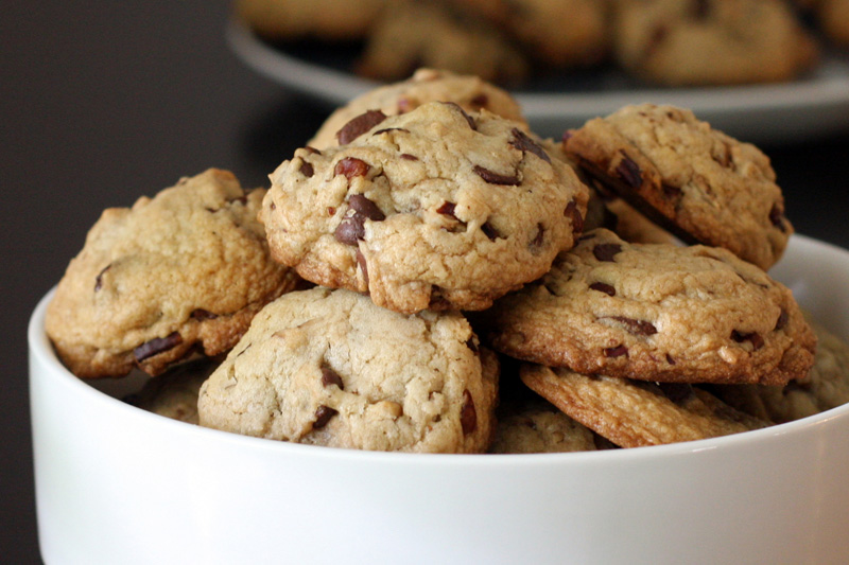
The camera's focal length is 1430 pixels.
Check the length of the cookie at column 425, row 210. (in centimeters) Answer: 6.8 cm, roughly.
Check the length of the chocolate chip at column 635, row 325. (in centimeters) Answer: 1.1 cm, roughly.
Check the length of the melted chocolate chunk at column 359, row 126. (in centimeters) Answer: 1.2 cm, roughly.
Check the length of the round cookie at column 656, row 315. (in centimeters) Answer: 6.7 cm, roughly.
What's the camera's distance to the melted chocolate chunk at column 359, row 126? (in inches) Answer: Close to 12.6 in.
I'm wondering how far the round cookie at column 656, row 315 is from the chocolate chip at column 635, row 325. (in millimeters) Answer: It's about 5 mm.
